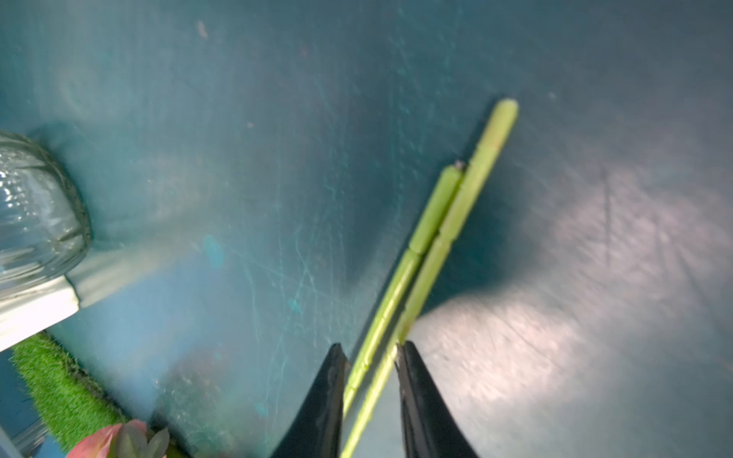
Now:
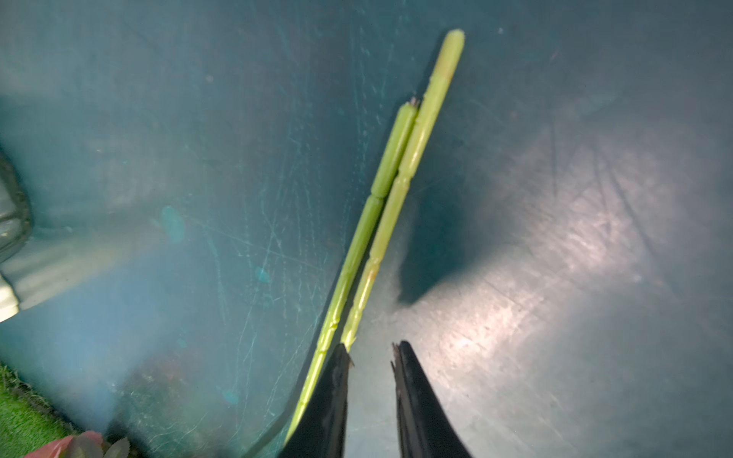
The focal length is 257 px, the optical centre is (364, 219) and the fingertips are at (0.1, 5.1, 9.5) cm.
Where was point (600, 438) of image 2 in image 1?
out of view
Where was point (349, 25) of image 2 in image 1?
[388, 83]
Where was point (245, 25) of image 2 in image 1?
[284, 78]
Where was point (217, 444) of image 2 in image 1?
[248, 448]
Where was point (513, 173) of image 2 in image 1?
[560, 238]
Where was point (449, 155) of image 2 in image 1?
[490, 215]
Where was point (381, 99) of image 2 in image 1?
[419, 155]
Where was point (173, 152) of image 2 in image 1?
[214, 187]
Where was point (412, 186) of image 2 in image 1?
[452, 247]
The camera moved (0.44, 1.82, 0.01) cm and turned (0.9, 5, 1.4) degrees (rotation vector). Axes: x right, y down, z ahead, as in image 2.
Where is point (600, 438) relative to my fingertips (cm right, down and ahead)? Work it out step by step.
Same point in image 1: out of view, so can't triangulate
Depth by eye ≈ 9.9 cm
Right of the camera ≈ 9.1 cm
Down from the camera ≈ 7.9 cm
Offset = (right, down, depth) - fingertips = (9.1, 7.9, 9.9) - (0.1, 5.1, 9.5) = (9.0, 2.8, 0.4) cm
Between the fingers? no
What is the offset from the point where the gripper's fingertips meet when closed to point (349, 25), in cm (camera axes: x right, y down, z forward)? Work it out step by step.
Same point in image 1: (388, 83)
Lens distortion: small
Corrected for the turn = (388, 83) rotated by (-0.9, -5, -1.4) degrees = (362, 88)
Parallax in y = 88 - 25 = 63 px
Pixels from centre = 88 - 219 = -131 px
Depth = (focal length × move down - pixels from centre × move ahead) / parallax = (257 × 1.82 - (-131) × 0.01) / 63 = (467.74 - (-1.31)) / 63 = 469.05 / 63 = 7.4 cm
Right of the camera ≈ -0.5 cm
Down from the camera ≈ -5.2 cm
Offset = (right, down, depth) - fingertips = (-0.5, -5.2, 7.4) - (0.1, 5.1, 9.5) = (-0.6, -10.3, -2.1) cm
Between the fingers? no
